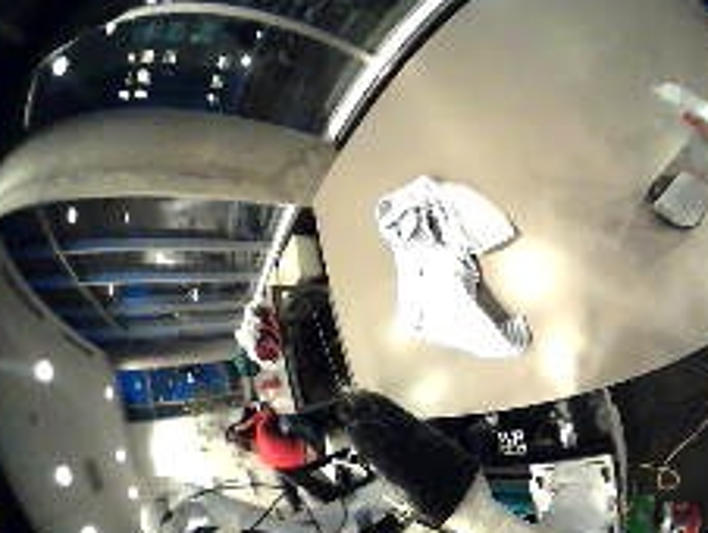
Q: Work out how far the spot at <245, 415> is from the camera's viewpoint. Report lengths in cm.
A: About 250.2cm
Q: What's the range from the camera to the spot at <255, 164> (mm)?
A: About 1609mm
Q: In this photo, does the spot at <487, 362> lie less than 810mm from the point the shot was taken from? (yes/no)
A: Yes
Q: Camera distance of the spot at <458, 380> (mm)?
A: About 429mm
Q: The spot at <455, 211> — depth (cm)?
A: About 43.1cm
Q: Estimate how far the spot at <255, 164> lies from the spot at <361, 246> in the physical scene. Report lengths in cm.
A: About 129.9cm
